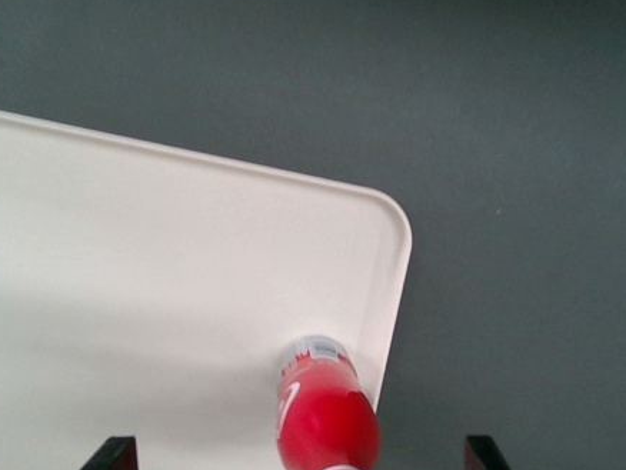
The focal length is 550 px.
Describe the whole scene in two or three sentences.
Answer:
A white tray with a raised rim and rounded corner fills much of the left side, resting on a plain dark grey-green surface. A red bottle with white markings is at the bottom of the view, by the tray's right edge. Two dark gripper tips show at the bottom, one on each side of the bottle.
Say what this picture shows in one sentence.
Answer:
A red bottle is near the corner of a white tray on a dark grey-green surface, with the dark tips of a gripper at the bottom edge.
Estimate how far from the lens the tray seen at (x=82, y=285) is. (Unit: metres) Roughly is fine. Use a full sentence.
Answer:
The distance between the lens and the tray seen at (x=82, y=285) is 0.35 m.
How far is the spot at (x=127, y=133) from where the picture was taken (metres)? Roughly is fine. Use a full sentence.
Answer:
The spot at (x=127, y=133) sits 0.34 m from the camera.
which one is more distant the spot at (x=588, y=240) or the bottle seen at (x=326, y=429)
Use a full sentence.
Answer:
From the camera's viewpoint, the farther of the spot at (x=588, y=240) and the bottle seen at (x=326, y=429) is the spot at (x=588, y=240).
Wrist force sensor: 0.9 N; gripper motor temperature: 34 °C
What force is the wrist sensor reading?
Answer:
0.9 N
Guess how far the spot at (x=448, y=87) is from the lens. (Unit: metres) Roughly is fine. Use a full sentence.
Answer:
In this image, the depth of the spot at (x=448, y=87) is roughly 0.35 m.
